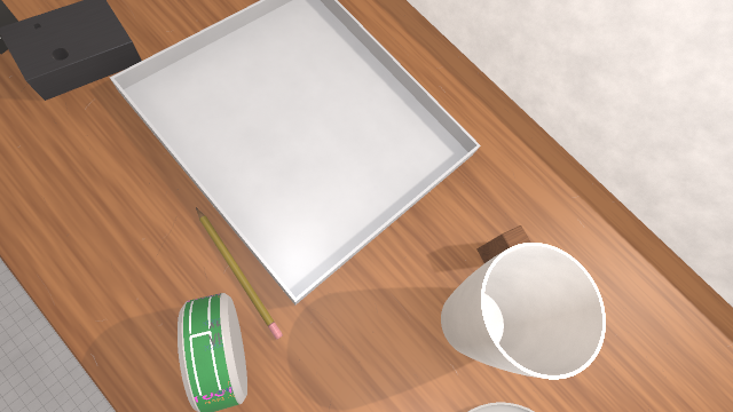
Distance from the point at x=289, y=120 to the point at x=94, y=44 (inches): 7.8 in
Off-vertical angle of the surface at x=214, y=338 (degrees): 82 degrees
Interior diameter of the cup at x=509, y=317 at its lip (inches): 3.5 in
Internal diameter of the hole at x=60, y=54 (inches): 0.6 in
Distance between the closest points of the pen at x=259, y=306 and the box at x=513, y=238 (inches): 8.3 in
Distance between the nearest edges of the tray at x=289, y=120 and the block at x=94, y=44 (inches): 0.7 in
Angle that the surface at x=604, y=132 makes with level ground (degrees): 90 degrees
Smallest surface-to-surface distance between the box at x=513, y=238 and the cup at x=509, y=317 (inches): 0.7 in
